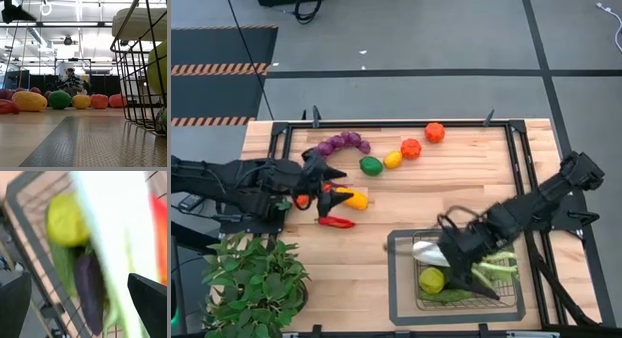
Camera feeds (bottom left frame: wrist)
sideways move to the eggplant @ 88,290: right by 15 mm
the leek @ 117,227 left/right of gripper: right
